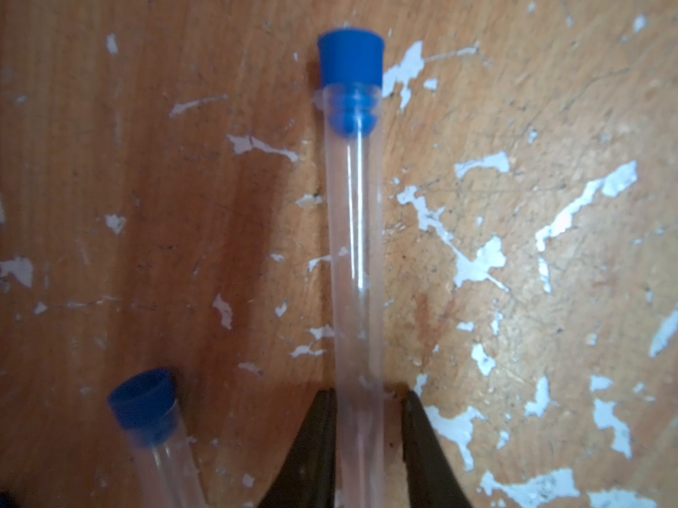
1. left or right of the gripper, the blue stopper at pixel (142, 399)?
Relative to the end effector, the blue stopper at pixel (142, 399) falls on the left.
